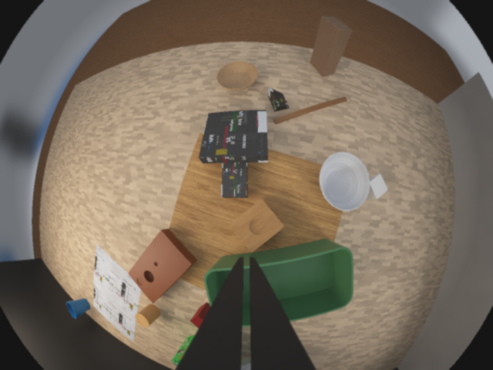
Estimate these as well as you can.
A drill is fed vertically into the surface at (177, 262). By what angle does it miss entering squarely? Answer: 0 degrees
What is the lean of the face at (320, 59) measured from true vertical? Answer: 0 degrees
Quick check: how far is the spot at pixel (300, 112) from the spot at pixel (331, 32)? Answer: 211 millimeters
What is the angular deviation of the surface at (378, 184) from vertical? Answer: 90 degrees
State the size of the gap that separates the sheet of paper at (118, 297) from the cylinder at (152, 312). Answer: 31 millimeters
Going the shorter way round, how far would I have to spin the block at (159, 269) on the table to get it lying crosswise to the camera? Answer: 47 degrees
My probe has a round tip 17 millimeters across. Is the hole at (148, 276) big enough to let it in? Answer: yes
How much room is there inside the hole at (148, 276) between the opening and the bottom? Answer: 16 millimeters
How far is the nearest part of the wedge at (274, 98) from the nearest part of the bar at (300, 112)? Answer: 15 millimeters
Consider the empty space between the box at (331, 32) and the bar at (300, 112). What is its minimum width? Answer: 80 millimeters
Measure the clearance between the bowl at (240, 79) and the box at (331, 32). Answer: 164 millimeters
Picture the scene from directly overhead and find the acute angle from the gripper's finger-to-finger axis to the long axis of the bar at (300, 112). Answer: 23 degrees
